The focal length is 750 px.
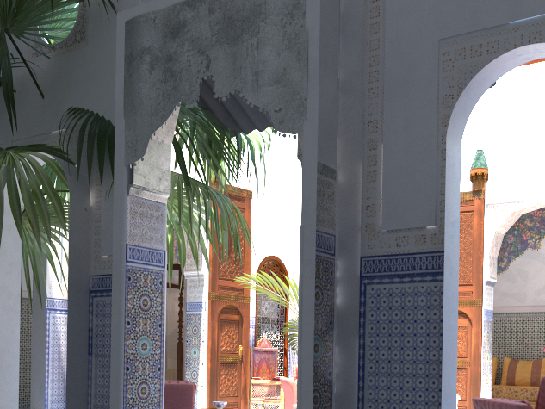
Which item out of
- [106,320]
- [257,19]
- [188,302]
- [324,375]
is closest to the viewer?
[324,375]

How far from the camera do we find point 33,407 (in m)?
6.11

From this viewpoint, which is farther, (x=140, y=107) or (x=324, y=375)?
(x=140, y=107)

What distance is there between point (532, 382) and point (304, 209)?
7.10 m

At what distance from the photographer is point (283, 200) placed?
8.99 meters

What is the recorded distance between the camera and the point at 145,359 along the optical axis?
12.8ft

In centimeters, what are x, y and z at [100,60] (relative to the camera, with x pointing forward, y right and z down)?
(466, -98, -80)

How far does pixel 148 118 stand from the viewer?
155 inches

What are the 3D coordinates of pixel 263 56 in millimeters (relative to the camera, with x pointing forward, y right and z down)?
(3525, -37, -633)

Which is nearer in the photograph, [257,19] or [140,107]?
[257,19]

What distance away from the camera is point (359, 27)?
3.62m

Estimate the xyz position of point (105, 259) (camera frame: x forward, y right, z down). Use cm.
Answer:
(440, -95, 32)

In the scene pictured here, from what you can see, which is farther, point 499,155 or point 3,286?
point 499,155

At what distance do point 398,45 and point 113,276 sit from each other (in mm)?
1777

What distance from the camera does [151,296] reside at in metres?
4.00

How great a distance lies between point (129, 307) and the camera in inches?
152

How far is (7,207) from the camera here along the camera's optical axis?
4850mm

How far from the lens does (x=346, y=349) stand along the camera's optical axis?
335 cm

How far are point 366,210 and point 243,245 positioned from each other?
15.7 ft

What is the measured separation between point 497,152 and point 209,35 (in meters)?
4.97

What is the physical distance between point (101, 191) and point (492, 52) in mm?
2350

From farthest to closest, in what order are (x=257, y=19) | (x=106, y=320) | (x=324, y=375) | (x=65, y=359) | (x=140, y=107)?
(x=65, y=359)
(x=106, y=320)
(x=140, y=107)
(x=257, y=19)
(x=324, y=375)

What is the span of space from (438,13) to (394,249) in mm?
994
